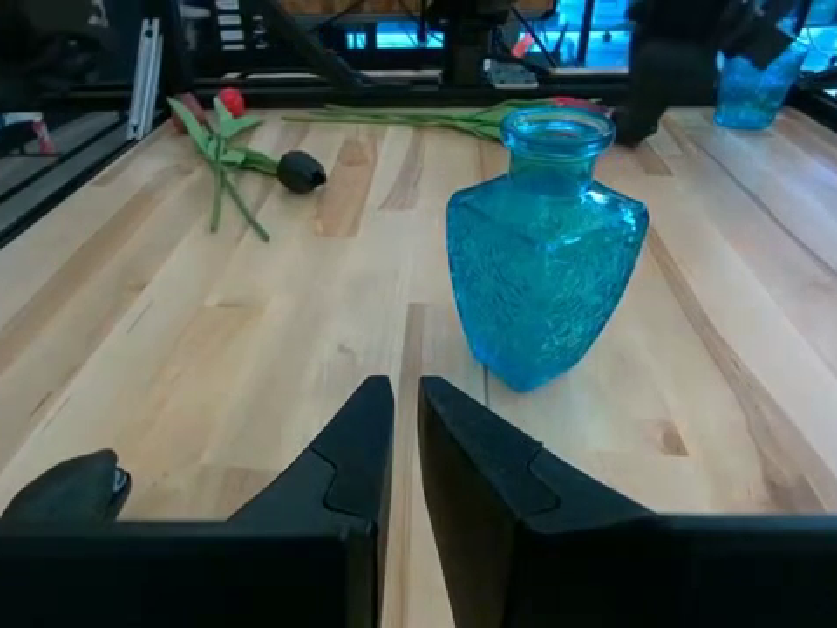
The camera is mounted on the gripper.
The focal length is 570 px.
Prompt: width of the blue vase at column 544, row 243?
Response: 8.7 centimeters

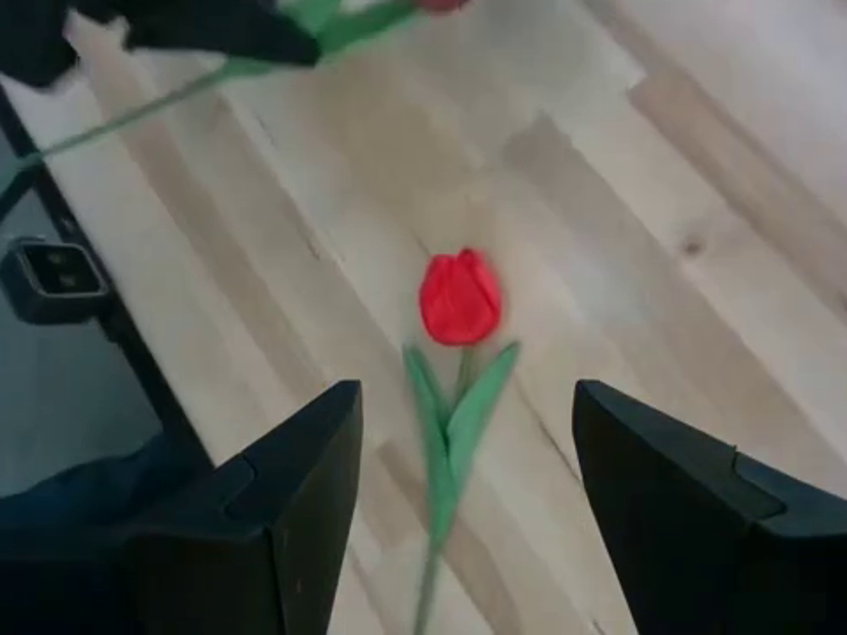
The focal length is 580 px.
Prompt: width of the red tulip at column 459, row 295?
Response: 3.9 centimeters

